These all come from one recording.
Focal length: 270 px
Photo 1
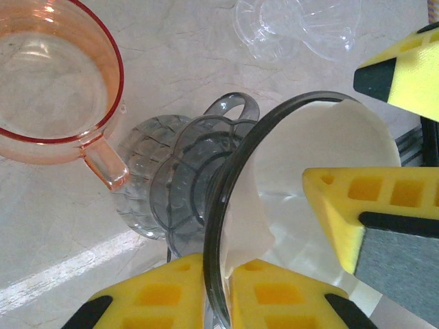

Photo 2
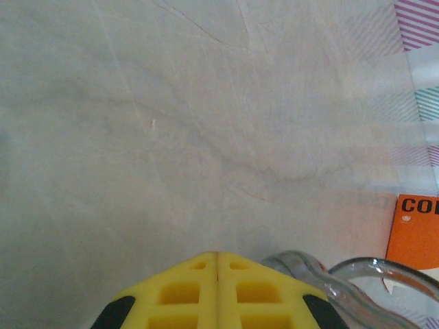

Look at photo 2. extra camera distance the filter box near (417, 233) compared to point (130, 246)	10 inches
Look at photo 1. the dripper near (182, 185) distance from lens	6 inches
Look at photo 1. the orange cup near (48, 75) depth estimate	8 inches
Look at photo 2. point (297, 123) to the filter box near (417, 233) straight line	11 inches
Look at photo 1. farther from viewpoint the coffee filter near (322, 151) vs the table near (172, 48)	The table
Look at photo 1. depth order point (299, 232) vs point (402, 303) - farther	Point (299, 232)
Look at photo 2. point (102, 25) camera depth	4 inches
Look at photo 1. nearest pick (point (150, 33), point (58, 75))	Point (58, 75)
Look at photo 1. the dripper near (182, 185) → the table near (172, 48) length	6 inches
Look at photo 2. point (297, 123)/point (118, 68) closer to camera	Point (118, 68)
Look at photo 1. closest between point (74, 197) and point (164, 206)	Point (164, 206)
